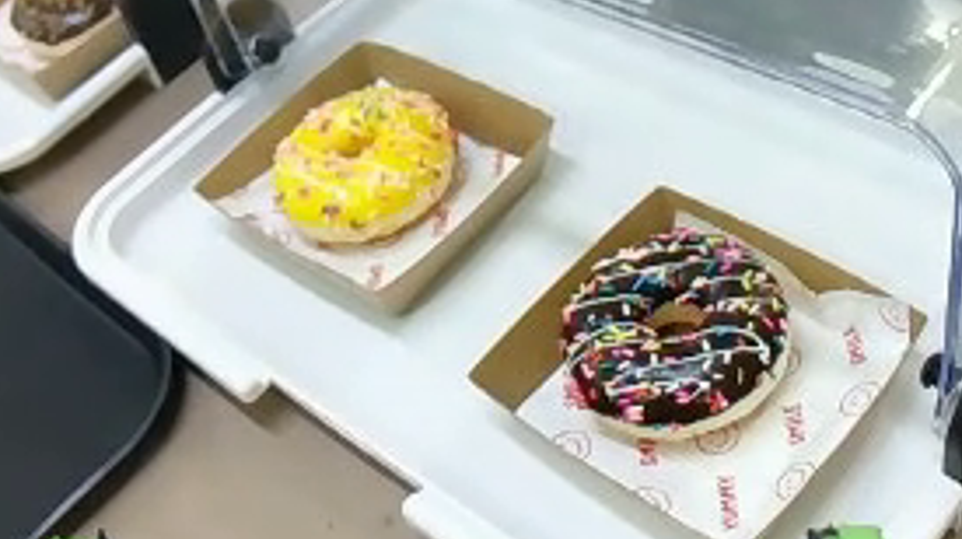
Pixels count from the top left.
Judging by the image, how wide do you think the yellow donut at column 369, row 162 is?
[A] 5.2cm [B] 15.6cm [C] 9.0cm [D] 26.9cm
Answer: C
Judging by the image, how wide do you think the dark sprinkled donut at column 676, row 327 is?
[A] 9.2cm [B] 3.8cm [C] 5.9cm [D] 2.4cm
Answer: A
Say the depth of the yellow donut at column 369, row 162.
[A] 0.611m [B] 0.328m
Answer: A
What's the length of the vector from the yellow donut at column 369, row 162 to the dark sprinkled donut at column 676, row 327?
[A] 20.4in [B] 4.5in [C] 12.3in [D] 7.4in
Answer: D
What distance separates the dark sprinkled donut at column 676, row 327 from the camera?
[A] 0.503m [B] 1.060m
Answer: A
